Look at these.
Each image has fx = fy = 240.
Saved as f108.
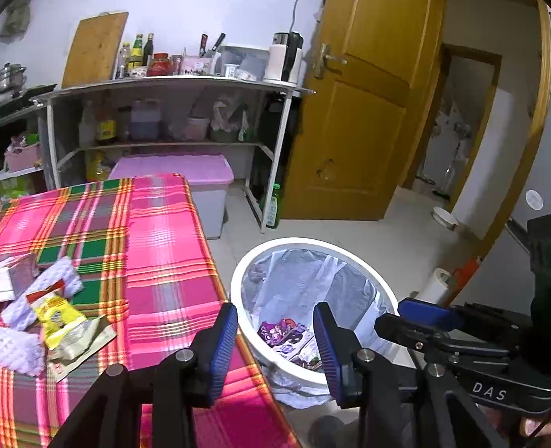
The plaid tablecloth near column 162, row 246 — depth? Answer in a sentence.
It's about 27.9 centimeters away.
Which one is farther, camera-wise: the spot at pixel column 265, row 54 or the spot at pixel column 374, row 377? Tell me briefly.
The spot at pixel column 265, row 54, I'd say.
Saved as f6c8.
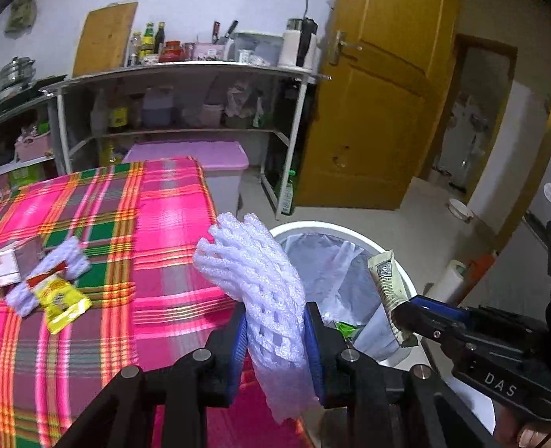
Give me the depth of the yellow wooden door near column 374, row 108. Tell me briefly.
About 109.5 centimeters from the camera.
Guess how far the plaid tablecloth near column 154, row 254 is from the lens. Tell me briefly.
Maybe 23.5 centimeters.
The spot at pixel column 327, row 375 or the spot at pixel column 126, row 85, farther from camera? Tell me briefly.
the spot at pixel column 126, row 85
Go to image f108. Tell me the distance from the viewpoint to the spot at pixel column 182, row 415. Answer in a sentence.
It's roughly 4.3 centimeters from the lens.
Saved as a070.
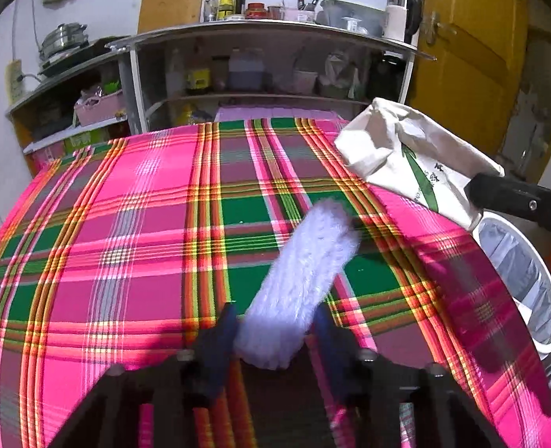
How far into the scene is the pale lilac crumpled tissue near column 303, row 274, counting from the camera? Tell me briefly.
About 11.9 centimeters from the camera.
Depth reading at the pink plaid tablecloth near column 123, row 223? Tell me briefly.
Depth: 18.0 centimeters.
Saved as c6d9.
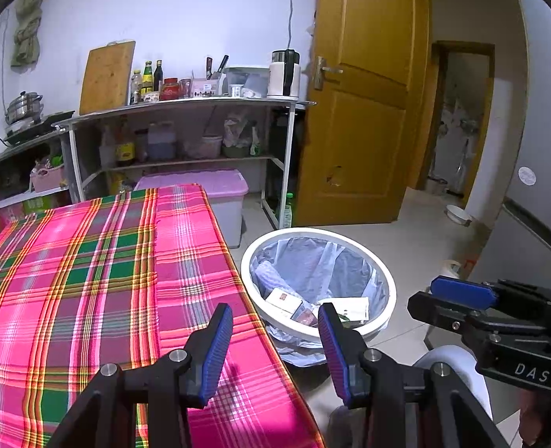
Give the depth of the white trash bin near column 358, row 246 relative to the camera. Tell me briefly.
Close to 42.7 centimeters.
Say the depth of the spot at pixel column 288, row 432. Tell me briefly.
Depth: 13.0 centimeters.
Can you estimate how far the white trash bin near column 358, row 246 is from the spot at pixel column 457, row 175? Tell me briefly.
Just about 353.3 centimeters.
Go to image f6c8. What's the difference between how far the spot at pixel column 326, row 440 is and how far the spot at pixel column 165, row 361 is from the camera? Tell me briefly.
27.9 centimeters, approximately.
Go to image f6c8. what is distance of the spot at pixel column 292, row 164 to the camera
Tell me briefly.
Around 121.5 centimeters.
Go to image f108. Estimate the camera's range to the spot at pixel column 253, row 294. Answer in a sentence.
I'd estimate 37.1 centimeters.
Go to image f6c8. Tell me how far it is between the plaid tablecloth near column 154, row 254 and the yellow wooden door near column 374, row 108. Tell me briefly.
Best guess: 125.5 centimeters.
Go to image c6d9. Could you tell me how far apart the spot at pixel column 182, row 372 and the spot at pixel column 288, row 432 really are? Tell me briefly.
Around 13.2 centimeters, point to point.
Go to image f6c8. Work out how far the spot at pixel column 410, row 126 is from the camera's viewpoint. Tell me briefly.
Close to 120.4 centimeters.
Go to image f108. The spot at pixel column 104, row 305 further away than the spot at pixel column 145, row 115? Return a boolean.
false
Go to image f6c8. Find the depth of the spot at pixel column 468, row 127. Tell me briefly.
227.6 centimeters, roughly.
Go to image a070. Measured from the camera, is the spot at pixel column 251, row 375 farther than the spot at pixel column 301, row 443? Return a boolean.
true
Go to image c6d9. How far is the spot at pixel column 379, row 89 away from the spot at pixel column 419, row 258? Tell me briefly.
102.4 centimeters or so.
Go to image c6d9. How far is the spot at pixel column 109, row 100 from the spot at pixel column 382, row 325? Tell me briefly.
About 151.5 centimeters.
